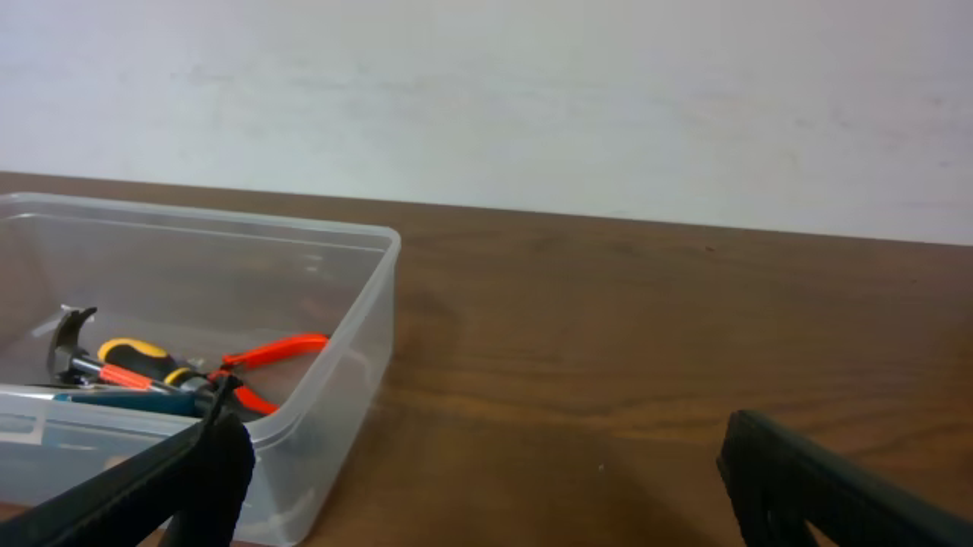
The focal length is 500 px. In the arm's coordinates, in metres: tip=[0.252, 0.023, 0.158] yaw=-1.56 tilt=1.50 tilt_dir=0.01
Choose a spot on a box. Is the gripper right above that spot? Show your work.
Box: pixel (207, 281)
Spot straight below the gripper: below the picture
Error right in the picture: about -0.207 m
Error up in the picture: about 0.253 m
Picture right, in the arm's axes = (cos(yaw), sin(yaw)) = (cos(-1.56), sin(-1.56)) = (0.011, -1.000)
Picture up, in the arm's axes = (-sin(yaw), cos(yaw)) = (1.000, 0.011)
Move = error right * picture right + error up * picture up = -0.207 * (0.011, -1.000) + 0.253 * (1.000, 0.011) = (0.251, 0.210) m
New position = tip + move = (0.252, 0.023) + (0.251, 0.210) = (0.503, 0.233) m
Distance to move = sqrt(0.251^2 + 0.210^2) = 0.327 m
Lined up (within 0.02 m)? 0.327 >= 0.02, so no
